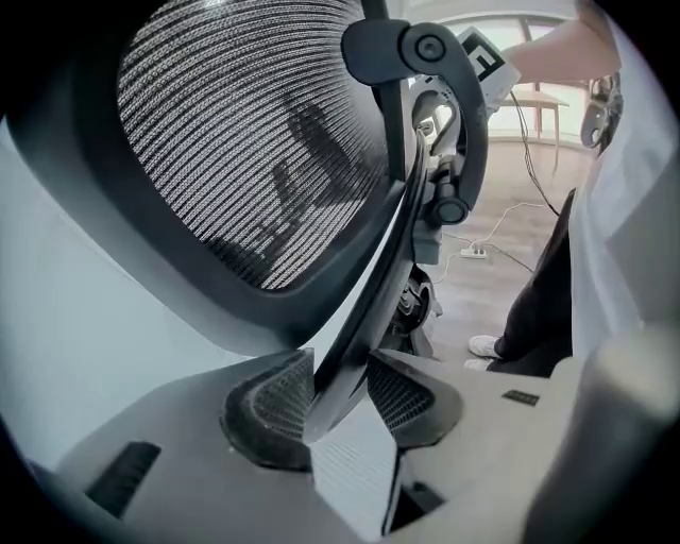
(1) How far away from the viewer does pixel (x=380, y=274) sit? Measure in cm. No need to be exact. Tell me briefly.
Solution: Approximately 11 cm.
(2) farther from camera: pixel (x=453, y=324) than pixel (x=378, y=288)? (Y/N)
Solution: Y
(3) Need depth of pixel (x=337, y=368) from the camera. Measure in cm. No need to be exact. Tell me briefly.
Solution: Somewhere near 9 cm.
